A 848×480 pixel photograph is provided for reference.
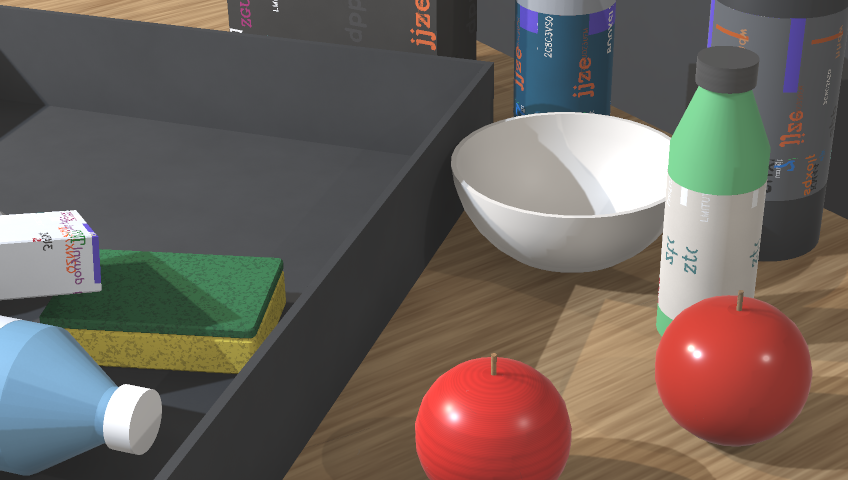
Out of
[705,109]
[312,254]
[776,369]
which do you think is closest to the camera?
[776,369]

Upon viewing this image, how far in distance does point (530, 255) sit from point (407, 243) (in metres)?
0.07

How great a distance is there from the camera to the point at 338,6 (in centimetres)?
96.9

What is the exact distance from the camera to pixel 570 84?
94.9 cm

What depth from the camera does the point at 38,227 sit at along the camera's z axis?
2.389 ft

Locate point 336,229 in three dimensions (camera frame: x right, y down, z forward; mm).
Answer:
(-53, -6, 880)

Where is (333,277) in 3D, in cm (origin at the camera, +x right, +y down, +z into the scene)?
(-4.4, 1.8, 70.0)

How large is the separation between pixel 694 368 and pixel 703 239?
9.3 cm

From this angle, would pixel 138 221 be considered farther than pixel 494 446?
Yes

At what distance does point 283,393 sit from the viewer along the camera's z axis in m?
0.66

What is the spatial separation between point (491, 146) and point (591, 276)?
0.11 meters

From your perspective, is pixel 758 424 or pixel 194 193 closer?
pixel 758 424

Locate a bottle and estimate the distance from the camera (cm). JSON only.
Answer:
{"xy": [714, 187], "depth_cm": 71.5}

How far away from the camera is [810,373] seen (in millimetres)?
673

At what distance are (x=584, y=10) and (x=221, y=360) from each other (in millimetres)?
348

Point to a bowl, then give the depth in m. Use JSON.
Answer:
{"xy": [565, 183], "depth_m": 0.898}

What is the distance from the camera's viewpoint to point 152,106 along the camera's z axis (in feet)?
3.34

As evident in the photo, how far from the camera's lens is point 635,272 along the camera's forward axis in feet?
2.74

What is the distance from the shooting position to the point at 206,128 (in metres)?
1.01
